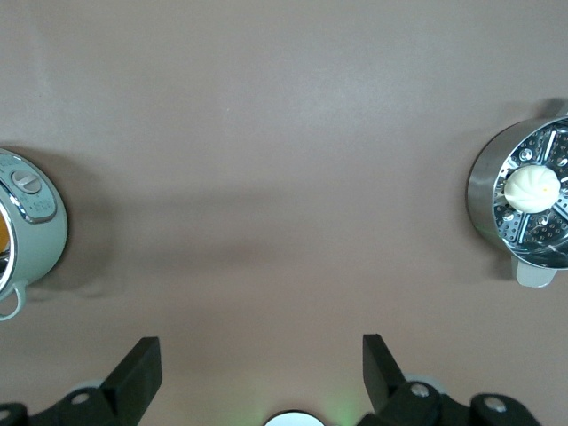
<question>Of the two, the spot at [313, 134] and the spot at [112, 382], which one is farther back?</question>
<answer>It's the spot at [313, 134].</answer>
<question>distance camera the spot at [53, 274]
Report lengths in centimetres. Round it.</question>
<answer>Roughly 63 cm.</answer>
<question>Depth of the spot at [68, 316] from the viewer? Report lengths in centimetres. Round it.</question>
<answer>The spot at [68, 316] sits about 65 cm away.</answer>
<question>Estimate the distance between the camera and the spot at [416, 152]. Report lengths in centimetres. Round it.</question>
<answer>Maybe 57 cm.</answer>
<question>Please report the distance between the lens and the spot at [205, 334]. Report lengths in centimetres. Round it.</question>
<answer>Somewhere near 65 cm.</answer>
